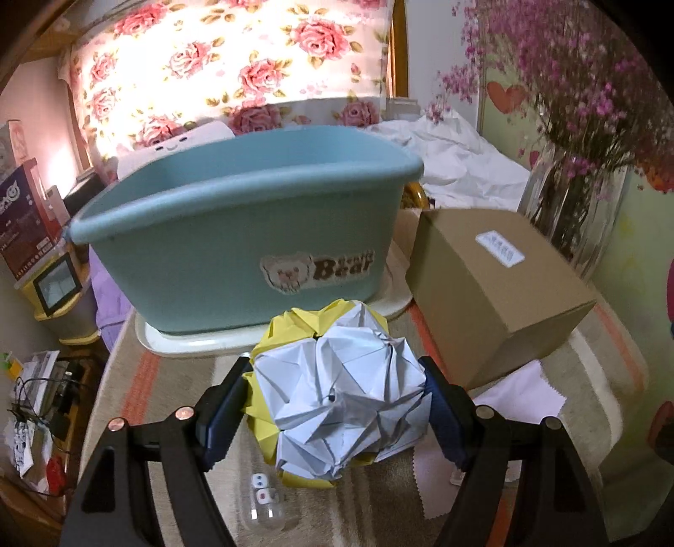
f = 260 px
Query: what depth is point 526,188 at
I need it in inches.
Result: 9.0 inches
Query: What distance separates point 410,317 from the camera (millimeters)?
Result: 258 millimeters
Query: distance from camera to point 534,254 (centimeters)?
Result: 17.6 centimeters
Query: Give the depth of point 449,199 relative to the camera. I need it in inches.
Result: 23.1 inches
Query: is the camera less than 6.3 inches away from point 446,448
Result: yes
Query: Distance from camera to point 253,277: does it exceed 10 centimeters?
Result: yes
